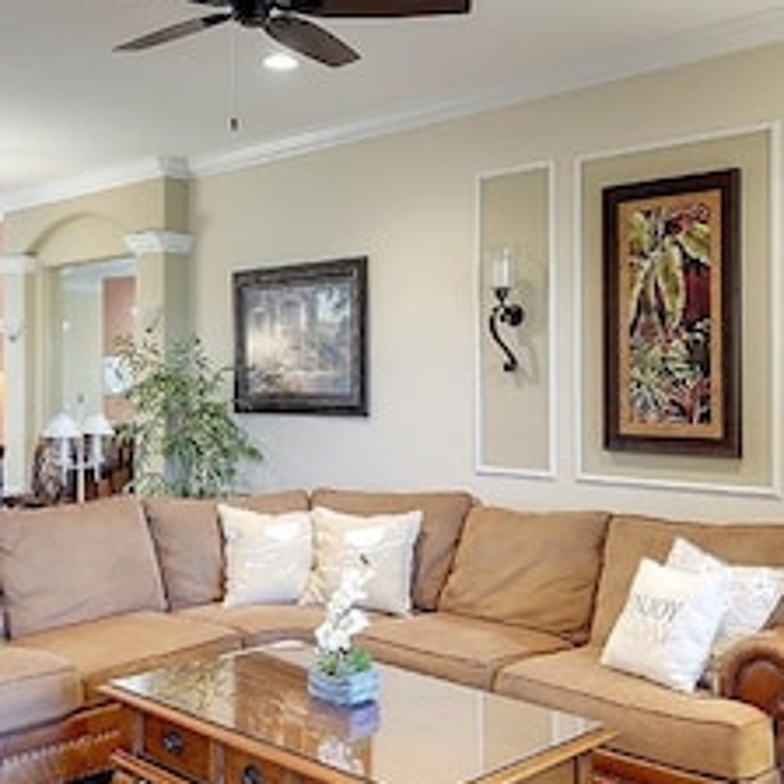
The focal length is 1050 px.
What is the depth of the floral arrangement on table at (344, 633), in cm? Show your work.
Edges: (343, 569), (362, 707)
Actual span ~ 40.2 cm
Span in pixels = sqrt((362 - 343)**2 + (707 - 569)**2) = 139 px
Depth = focal length * actual span / span in pixels = 1050 * 40.2 / 139 = 303.7 cm
